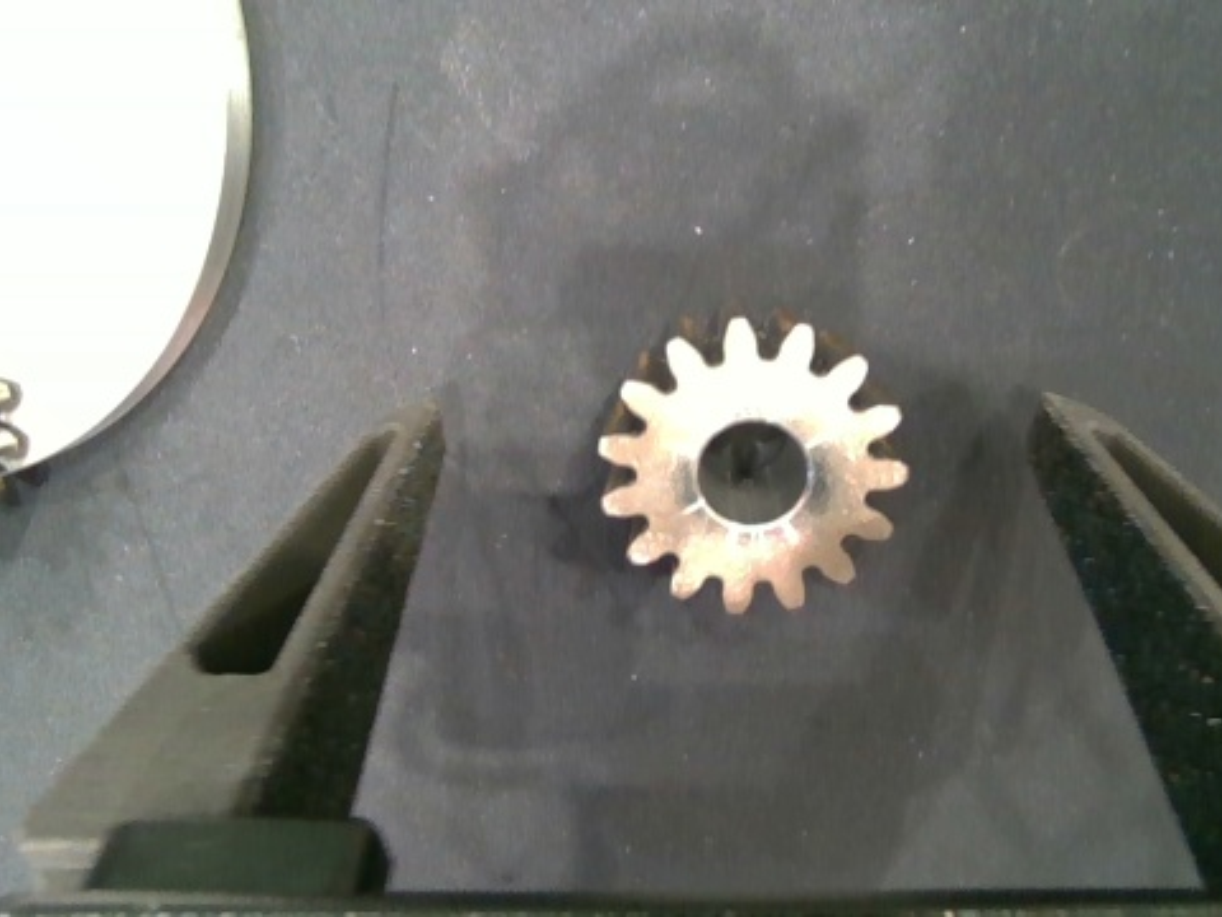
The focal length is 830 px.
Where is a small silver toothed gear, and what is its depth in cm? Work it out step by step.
Location: (754, 390)
Edge pixels: (741, 319), (763, 580)
Apparent size = √((763 - 741)² + (580 - 319)²) = 262 px
Real size ≈ 3.6 cm
Distance = focal length × real size / apparent size = 830 × 3.6 / 262 = 11.4 cm
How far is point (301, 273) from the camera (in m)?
0.131
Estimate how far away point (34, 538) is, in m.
0.147
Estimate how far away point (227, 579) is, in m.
0.147
